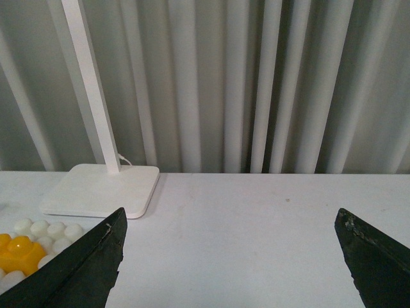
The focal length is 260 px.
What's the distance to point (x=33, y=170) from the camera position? 68.2 centimetres.
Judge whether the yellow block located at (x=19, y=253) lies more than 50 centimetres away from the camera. No.
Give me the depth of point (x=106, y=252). 8.2 centimetres.
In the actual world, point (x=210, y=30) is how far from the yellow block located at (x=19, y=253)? 48.6 centimetres.
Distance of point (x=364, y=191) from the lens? 54.7 centimetres.
